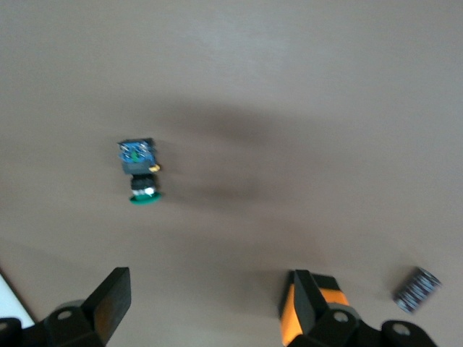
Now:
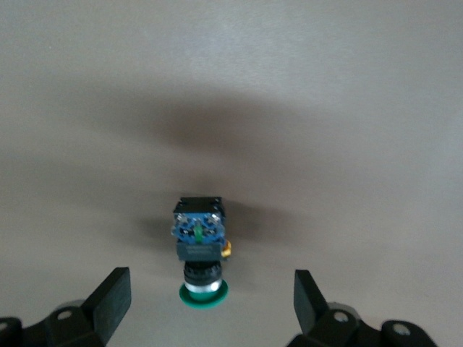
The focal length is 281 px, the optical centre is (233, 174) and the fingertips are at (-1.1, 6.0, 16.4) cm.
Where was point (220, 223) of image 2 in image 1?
[146, 149]
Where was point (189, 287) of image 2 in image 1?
[134, 192]
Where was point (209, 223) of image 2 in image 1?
[140, 149]
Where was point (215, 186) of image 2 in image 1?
[147, 130]
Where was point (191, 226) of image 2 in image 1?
[130, 152]
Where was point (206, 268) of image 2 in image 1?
[142, 178]
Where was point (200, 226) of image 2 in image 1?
[134, 151]
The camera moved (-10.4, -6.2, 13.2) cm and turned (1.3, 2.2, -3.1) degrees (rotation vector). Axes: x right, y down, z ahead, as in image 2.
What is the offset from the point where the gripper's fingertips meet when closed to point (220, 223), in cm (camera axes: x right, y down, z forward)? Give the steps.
Match in image 1: (146, 149)
Lens distortion: small
With the camera's turn undone = (146, 149) rotated by (-1.3, -2.2, 3.1) degrees = (136, 150)
Shift in x = 136 - 220 = -84 px
Pixels from centre = 136 - 233 = -97 px
Depth = (focal length * move right - pixels from centre * move ahead) / shift = (281 * (-10.4) - (-97) * 13.2) / (-84) = (-2922.4 - (-1280.4)) / (-84) = -1642 / (-84) = 19.5 cm
Right of the camera = (x - centre x) * depth / focal length = (220 - 233) * 19.5 / 281 = -0.9 cm
Down from the camera = (y - centre y) * depth / focal length = (223 - 174) * 19.5 / 281 = 3.4 cm
From the fingertips = (right, down, depth) - fingertips = (-0.9, 3.4, 19.5) - (-1.1, 6.0, 16.4) = (0.2, -2.6, 3.1) cm
Between the fingers? no
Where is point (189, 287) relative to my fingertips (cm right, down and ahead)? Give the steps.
Match in image 1: (134, 192)
Lens distortion: small
With the camera's turn undone = (134, 192) rotated by (-1.3, -2.2, 3.1) degrees = (121, 193)
Shift in y = 193 - 287 = -94 px
Pixels from centre = 193 - 174 = 19 px
Depth = (focal length * move down - pixels from centre * move ahead) / shift = (281 * (-6.2) - 19 * 13.2) / (-94) = (-1742.2 - 250.8) / (-94) = -1993 / (-94) = 21.2 cm
Right of the camera = (x - centre x) * depth / focal length = (189 - 233) * 21.2 / 281 = -3.3 cm
Down from the camera = (y - centre y) * depth / focal length = (287 - 174) * 21.2 / 281 = 8.5 cm
From the fingertips = (right, down, depth) - fingertips = (-3.3, 8.5, 21.2) - (-1.1, 6.0, 16.4) = (-2.2, 2.5, 4.8) cm
Between the fingers? no
